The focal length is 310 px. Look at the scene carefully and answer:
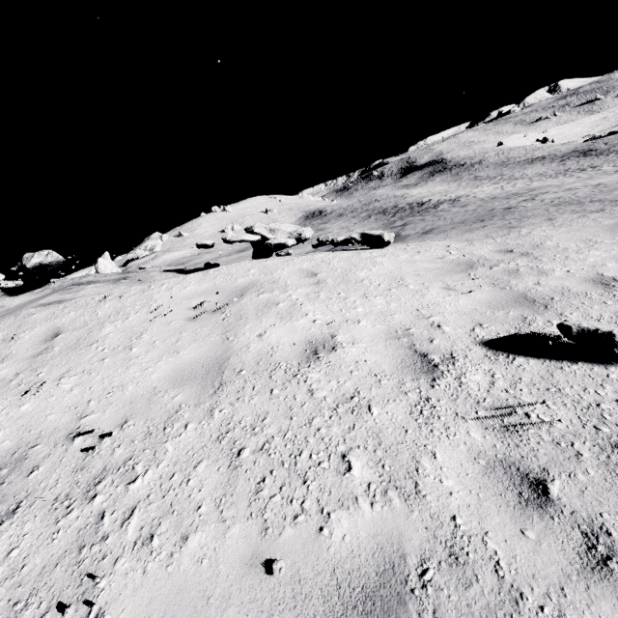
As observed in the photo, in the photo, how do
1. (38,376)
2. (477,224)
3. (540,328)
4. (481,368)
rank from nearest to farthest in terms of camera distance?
1. (481,368)
2. (540,328)
3. (38,376)
4. (477,224)

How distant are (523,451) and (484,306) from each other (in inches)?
102

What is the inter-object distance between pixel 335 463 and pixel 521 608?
1.15 m

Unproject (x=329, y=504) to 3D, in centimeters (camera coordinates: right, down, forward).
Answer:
(13, 126, 199)

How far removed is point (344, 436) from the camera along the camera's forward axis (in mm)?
2404

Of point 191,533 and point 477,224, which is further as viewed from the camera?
point 477,224

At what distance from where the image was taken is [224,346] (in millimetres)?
3805

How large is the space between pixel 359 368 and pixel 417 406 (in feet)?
2.22

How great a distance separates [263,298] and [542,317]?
3687 millimetres

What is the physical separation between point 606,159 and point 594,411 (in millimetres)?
70818

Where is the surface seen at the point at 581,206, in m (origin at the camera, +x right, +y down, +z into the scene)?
(9.12, -3.44, 10.34)

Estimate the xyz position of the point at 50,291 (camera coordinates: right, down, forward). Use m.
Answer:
(-7.07, -0.49, 8.46)

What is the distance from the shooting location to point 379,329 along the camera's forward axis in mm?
3834

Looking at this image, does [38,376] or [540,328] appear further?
[38,376]

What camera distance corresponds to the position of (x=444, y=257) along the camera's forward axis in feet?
21.0

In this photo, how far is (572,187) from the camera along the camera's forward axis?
19.7m

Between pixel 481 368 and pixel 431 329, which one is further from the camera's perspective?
pixel 431 329

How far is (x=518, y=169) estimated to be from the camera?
74188 mm

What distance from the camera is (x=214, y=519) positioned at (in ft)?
6.81

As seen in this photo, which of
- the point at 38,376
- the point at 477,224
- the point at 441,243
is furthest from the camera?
the point at 477,224

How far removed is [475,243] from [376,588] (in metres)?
7.37

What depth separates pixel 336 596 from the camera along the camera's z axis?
1604 millimetres

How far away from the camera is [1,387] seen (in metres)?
3.86
